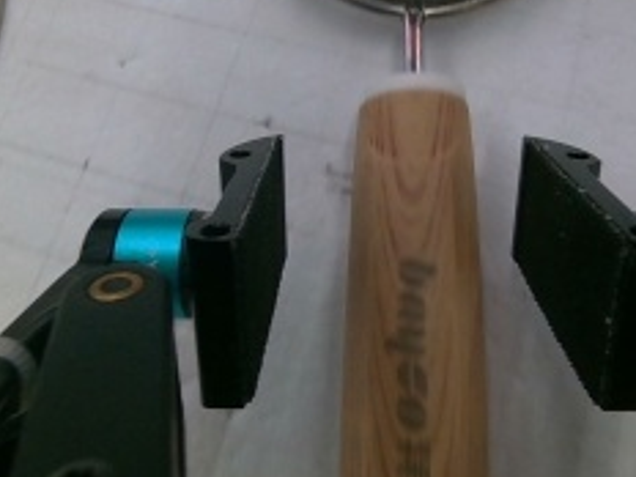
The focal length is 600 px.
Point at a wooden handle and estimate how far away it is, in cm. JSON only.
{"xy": [415, 365], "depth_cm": 8.9}
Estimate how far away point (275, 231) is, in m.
0.091
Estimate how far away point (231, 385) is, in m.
0.074
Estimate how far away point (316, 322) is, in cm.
11.3
